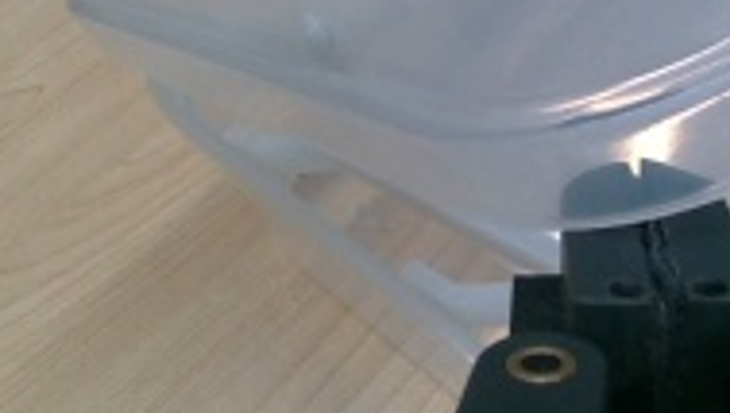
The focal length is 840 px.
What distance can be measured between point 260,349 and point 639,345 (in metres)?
0.216

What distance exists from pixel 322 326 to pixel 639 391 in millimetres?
210

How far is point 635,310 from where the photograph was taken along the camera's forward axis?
7.8 cm

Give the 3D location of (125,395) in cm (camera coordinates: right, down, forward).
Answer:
(-7.2, 5.9, 28.5)

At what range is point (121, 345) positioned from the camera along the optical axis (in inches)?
11.54

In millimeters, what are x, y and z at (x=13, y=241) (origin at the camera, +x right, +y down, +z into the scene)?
(-116, 11, 316)

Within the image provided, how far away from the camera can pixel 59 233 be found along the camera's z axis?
31.5 centimetres

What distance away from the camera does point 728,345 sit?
0.075 metres

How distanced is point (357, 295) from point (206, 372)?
0.171 feet

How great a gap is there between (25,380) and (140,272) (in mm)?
47

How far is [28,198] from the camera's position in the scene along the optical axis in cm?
32.3

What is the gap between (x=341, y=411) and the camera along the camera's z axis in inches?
10.66

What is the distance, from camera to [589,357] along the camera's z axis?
0.073m

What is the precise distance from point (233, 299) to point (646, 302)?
227 mm

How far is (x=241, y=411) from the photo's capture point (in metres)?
0.277

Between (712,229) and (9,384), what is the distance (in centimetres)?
25.8

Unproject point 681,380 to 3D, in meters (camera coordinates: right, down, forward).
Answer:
(0.030, 0.017, 0.077)

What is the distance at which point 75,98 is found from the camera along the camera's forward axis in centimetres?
33.9
